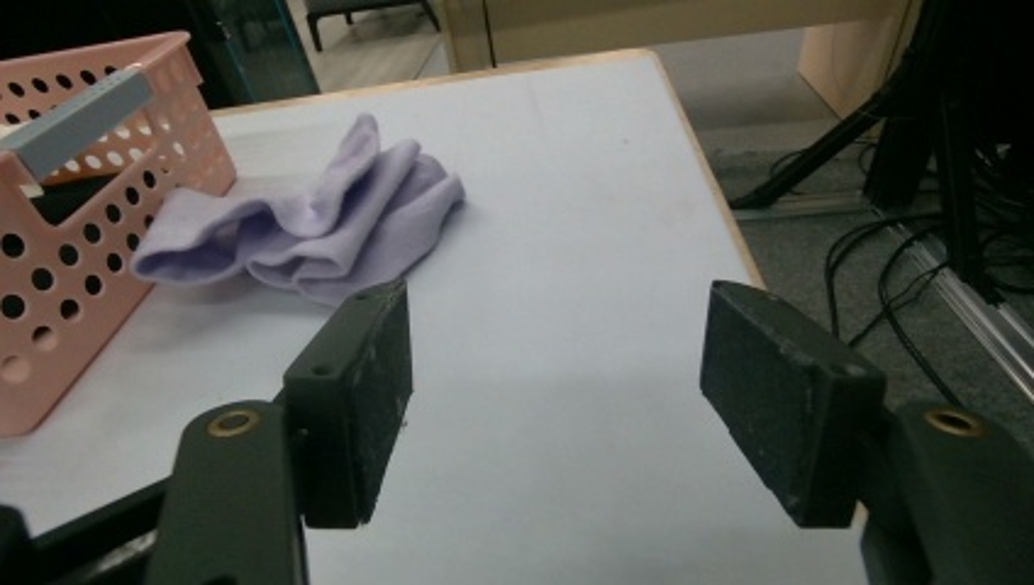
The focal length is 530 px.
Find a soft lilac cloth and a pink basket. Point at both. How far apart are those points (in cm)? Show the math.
Soft lilac cloth: pixel (328, 237), depth ≈ 20.5 cm
Pink basket: pixel (106, 98), depth ≈ 21.4 cm
Difference in the image plane ≈ 11.0 cm
Depth difference = 21.4 − 20.5 = 0.9 cm
Total distance = √(difference in the image plane² + depth difference²) = √(11.0² + 0.9²) = 11.0 cm
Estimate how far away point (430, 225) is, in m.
0.233
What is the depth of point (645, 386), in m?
0.166
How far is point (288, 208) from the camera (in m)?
0.214
